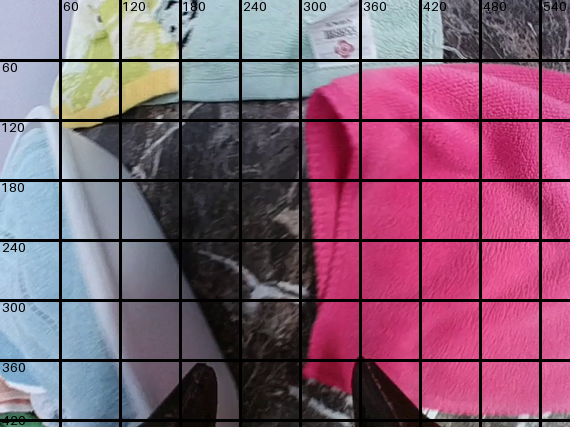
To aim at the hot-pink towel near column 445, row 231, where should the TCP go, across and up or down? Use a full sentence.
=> Centering the claw on the hot-pink towel near column 445, row 231 means moving it 2.4 inches to the right and 1.5 inches up.
